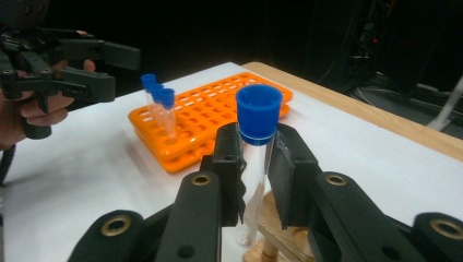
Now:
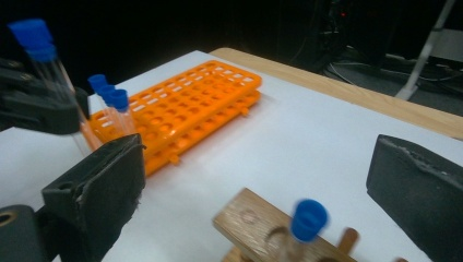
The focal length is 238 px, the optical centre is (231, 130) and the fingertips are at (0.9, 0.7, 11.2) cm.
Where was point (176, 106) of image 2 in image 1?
[210, 110]
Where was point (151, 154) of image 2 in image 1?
[183, 151]
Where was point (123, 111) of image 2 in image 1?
[168, 109]
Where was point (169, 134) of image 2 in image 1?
[202, 135]
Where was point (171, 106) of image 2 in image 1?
[206, 110]
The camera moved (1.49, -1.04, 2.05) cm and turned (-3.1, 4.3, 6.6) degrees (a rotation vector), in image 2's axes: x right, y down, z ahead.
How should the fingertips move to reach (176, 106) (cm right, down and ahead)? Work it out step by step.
Match in image 1: (210, 110)
Lens distortion: small
With the camera's turn undone = (210, 110) rotated by (3.1, -4.3, -6.6) degrees = (189, 100)
Shift in x = 189 - 176 = 13 px
Pixels from centre = 189 - 231 = -42 px
Depth = (focal length * move right - pixels from centre * move ahead) / shift = (238 * 1.49 - (-42) * 2.05) / 13 = (354.62 - (-86.1)) / 13 = 440.72 / 13 = 33.9 cm
Right of the camera = (x - centre x) * depth / focal length = (176 - 231) * 33.9 / 238 = -7.8 cm
Down from the camera = (y - centre y) * depth / focal length = (106 - 130) * 33.9 / 238 = -3.4 cm
Offset = (right, down, depth) - fingertips = (-7.8, -3.4, 33.9) - (0.9, 0.7, 11.2) = (-8.7, -4.1, 22.7) cm
If I closed now, would that point be between the fingertips? no
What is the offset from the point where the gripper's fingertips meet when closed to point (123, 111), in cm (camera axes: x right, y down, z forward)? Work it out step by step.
Match in image 1: (168, 109)
Lens distortion: small
With the camera's turn undone = (168, 109) rotated by (3.1, -4.3, -6.6) degrees = (145, 104)
Shift in x = 145 - 123 = 22 px
Pixels from centre = 145 - 231 = -86 px
Depth = (focal length * move right - pixels from centre * move ahead) / shift = (238 * 1.49 - (-86) * 2.05) / 22 = (354.62 - (-176.3)) / 22 = 530.92 / 22 = 24.1 cm
Right of the camera = (x - centre x) * depth / focal length = (123 - 231) * 24.1 / 238 = -10.9 cm
Down from the camera = (y - centre y) * depth / focal length = (111 - 130) * 24.1 / 238 = -1.9 cm
Offset = (right, down, depth) - fingertips = (-10.9, -1.9, 24.1) - (0.9, 0.7, 11.2) = (-11.8, -2.6, 12.9) cm
If I closed now, would that point be between the fingertips? no
